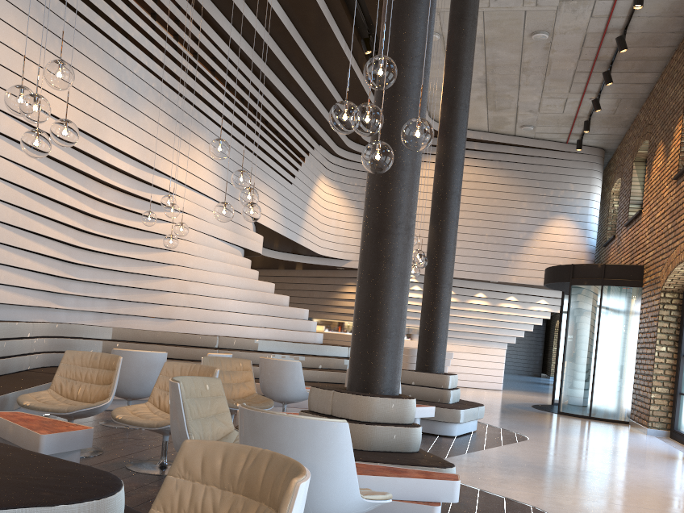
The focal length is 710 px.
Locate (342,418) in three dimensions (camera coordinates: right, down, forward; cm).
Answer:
(0, 108, 470)

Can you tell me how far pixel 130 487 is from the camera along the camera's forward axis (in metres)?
4.38

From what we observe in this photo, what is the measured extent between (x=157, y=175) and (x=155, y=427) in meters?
4.79

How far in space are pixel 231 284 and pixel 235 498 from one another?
28.2 feet

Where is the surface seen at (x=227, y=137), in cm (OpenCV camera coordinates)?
(-173, -177, 1086)

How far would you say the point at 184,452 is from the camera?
1980 millimetres

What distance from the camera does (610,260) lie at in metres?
16.7

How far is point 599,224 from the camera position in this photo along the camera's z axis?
63.3ft

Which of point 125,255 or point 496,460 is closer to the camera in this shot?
point 496,460

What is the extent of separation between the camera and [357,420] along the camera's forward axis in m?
4.61

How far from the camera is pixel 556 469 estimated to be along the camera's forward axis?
6.67 m

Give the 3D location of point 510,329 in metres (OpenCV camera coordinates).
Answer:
(4.48, 1.95, 18.99)

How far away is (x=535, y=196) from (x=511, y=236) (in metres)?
1.12

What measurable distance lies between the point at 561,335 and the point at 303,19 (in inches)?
337

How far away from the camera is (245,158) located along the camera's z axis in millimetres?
11645

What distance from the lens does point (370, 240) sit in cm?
497

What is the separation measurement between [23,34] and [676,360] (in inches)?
382

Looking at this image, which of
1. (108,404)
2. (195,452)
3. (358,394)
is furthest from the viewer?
(108,404)

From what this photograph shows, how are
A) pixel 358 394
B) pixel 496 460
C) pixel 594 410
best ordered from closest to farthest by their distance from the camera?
pixel 358 394, pixel 496 460, pixel 594 410

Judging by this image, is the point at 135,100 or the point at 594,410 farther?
the point at 594,410

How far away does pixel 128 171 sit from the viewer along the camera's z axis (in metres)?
8.22

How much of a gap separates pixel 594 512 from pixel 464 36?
6523mm

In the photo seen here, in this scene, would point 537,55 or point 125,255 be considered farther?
point 537,55
